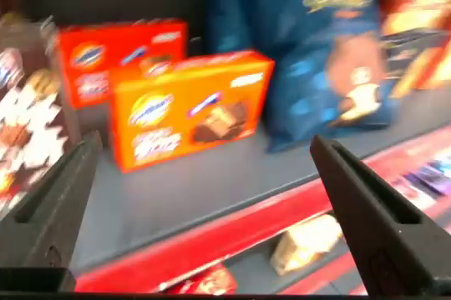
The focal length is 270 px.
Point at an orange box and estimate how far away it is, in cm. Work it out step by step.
Pixel: (186, 109)
Edge pixels: (187, 60), (200, 150)
Apparent span = sqrt((200 - 187)**2 + (150 - 60)**2) = 91 px
True span ~ 10.6 cm
Distance from the camera = focal length * true span / apparent span = 270 * 10.6 / 91 = 31.5 cm
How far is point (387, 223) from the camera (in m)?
0.074
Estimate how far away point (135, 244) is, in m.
0.232
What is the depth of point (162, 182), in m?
0.289
